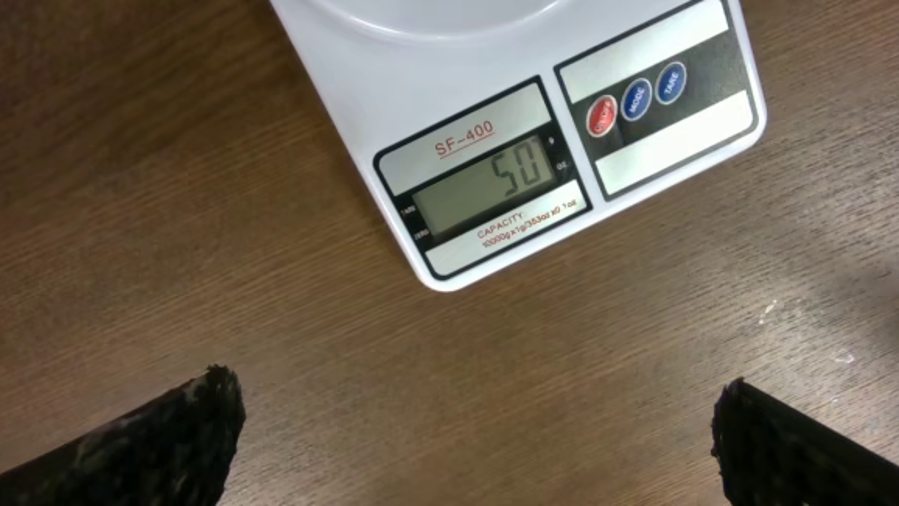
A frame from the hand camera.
Along the approach vector, what's the offset from the TCP to the grey display?
1. 5.3 centimeters
2. 10.8 centimeters
3. 7.6 centimeters
2. 10.8 centimeters
To get my fingers lined up with the white scale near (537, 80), which way and how far do I move sideways? (Unit: centimeters)
Right 1.8 centimeters.
Given the wrist camera frame, should the end effector be moved up or down to point directly at the white scale?
1. up
2. down
1. up
